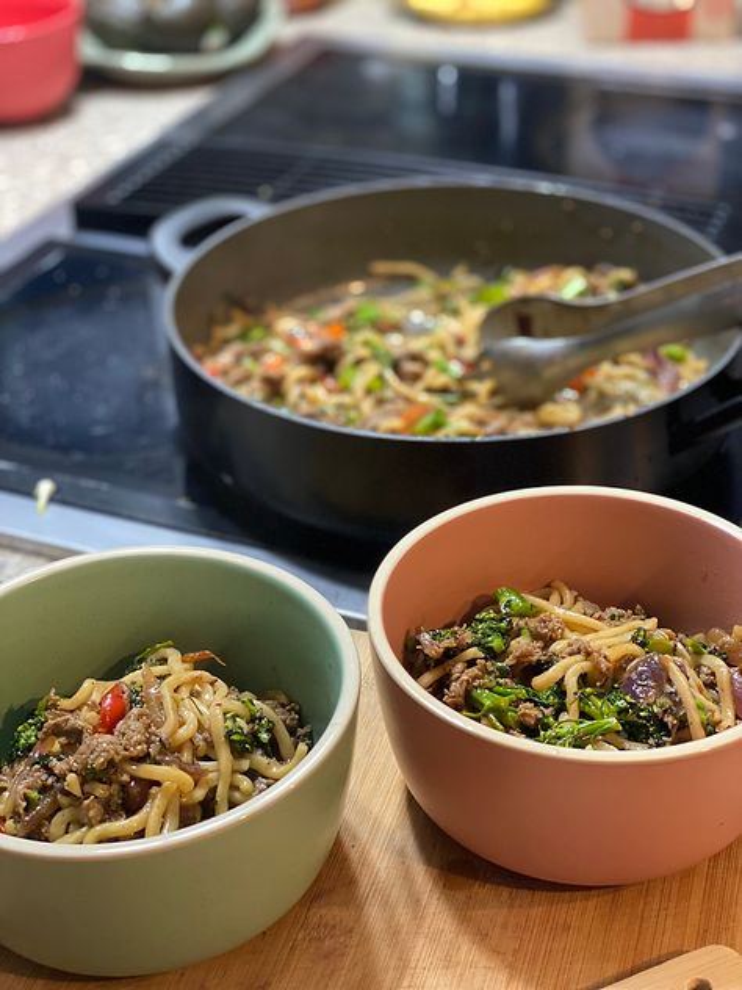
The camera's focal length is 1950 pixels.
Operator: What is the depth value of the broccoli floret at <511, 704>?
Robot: about 767mm
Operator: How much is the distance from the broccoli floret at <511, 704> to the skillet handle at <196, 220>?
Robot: about 465mm
